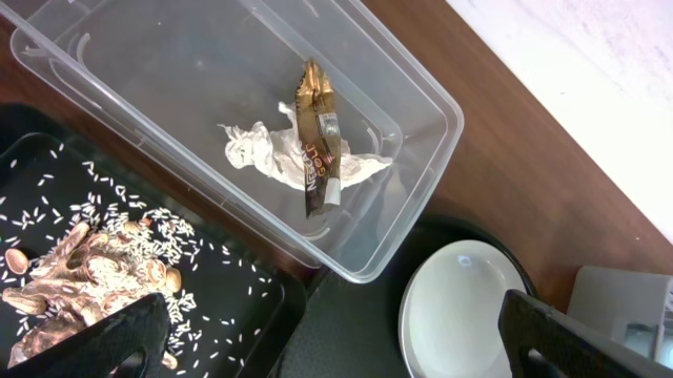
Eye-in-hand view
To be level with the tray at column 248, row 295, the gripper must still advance 16.6 cm.
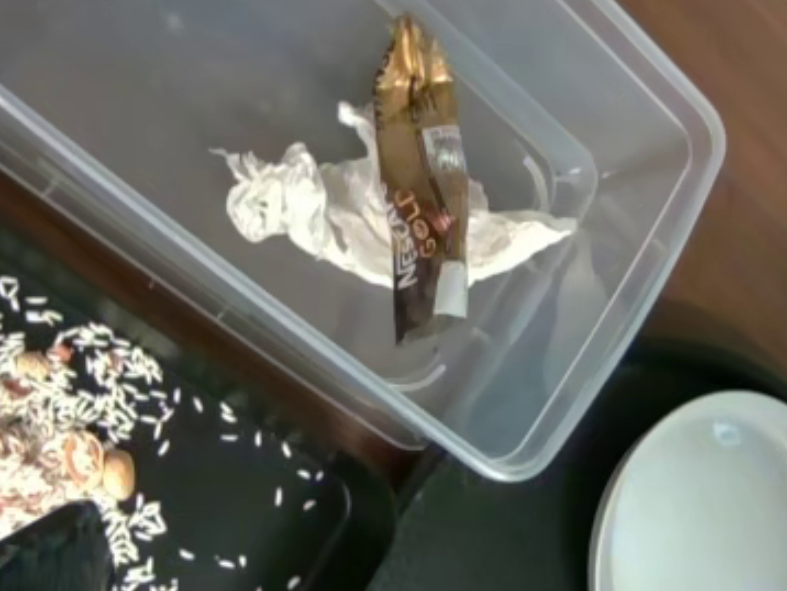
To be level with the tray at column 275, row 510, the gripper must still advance 16.5 cm.
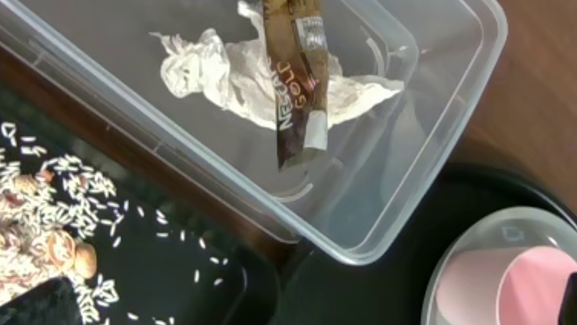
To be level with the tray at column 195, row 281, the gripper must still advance 16.6 cm.
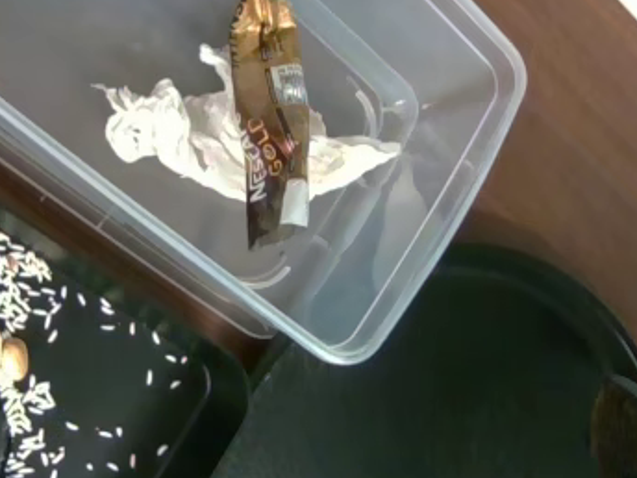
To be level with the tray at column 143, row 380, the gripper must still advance 16.7 cm.
